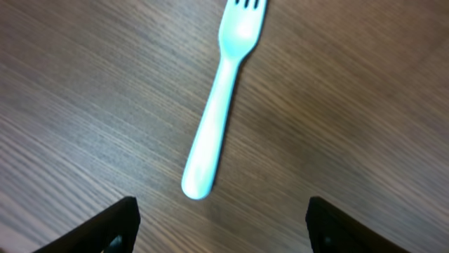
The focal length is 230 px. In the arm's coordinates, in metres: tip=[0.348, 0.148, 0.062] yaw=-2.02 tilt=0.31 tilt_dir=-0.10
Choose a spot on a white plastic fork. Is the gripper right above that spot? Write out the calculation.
White plastic fork: pixel (240, 27)
Where the gripper would land: (235, 157)
Error right in the picture ≈ 0.003 m
Error up in the picture ≈ 0.088 m
Picture right, in the arm's axes = (cos(yaw), sin(yaw)) = (cos(-2.02), sin(-2.02)) = (-0.434, -0.901)
Picture up, in the arm's axes = (-sin(yaw), cos(yaw)) = (0.901, -0.434)
Move = error right × picture right + error up × picture up = 0.003 × (-0.434, -0.901) + 0.088 × (0.901, -0.434) = (0.078, -0.041) m
New position = tip + move = (0.348, 0.148) + (0.078, -0.041) = (0.426, 0.107) m
Distance to move = √(0.078² + (-0.041)²) = 0.088 m
Lined up (within 0.02 m)? 0.088 ≥ 0.02, so no
